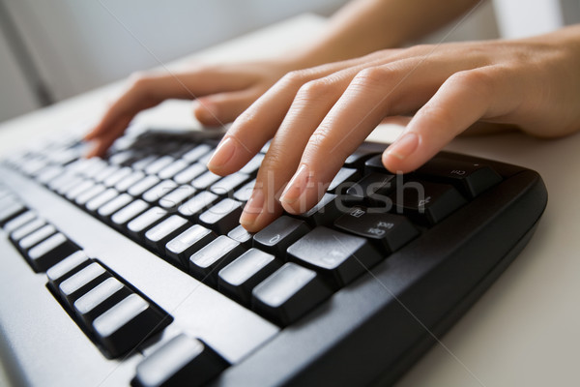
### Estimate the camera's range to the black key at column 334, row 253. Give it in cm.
15.9

